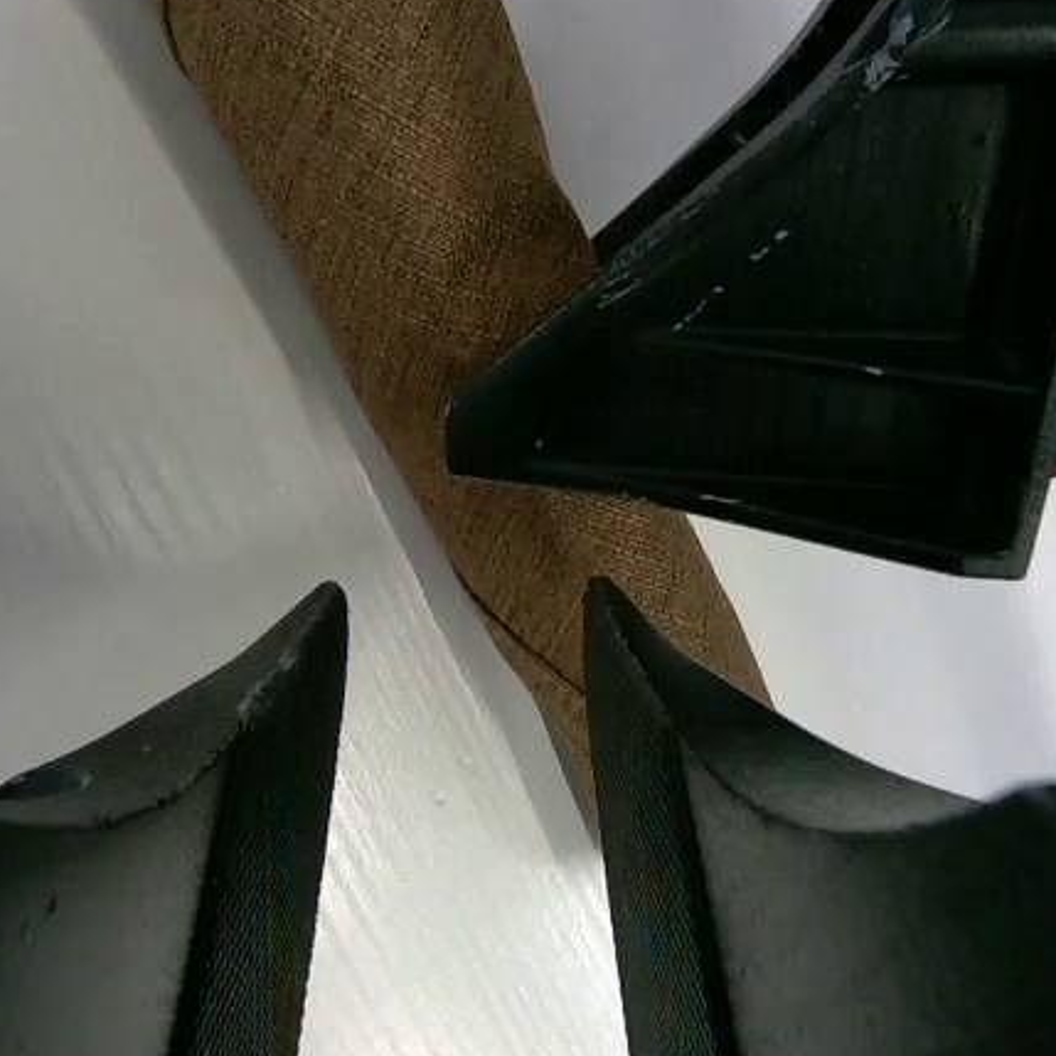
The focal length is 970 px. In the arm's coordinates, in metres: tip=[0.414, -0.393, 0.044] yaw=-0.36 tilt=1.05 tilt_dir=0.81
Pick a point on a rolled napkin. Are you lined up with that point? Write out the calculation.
Rolled napkin: at (380, 107)
Going straight down, the gripper lands at: (364, 589)
Gap right in the picture ≈ -0.011 m
Gap up in the picture ≈ 0.076 m
Picture right, in the arm's axes = (cos(yaw), sin(yaw)) = (cos(-0.36), sin(-0.36)) = (0.936, -0.352)
Picture up, in the arm's axes = (-sin(yaw), cos(yaw)) = (0.352, 0.936)
Move = gap right × picture right + gap up × picture up = -0.011 × (0.936, -0.352) + 0.076 × (0.352, 0.936) = (0.016, 0.075) m
Target = tip + move = (0.414, -0.393) + (0.016, 0.075) = (0.430, -0.318) m
Length of the move = √(0.016² + 0.075²) = 0.077 m
Lined up (within 0.02 m)? 0.077 ≥ 0.02, so no
